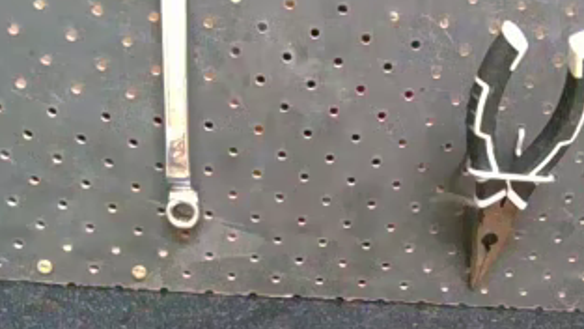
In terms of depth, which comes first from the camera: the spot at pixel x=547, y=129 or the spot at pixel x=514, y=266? the spot at pixel x=547, y=129
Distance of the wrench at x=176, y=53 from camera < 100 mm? no
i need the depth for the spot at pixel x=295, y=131 331 mm
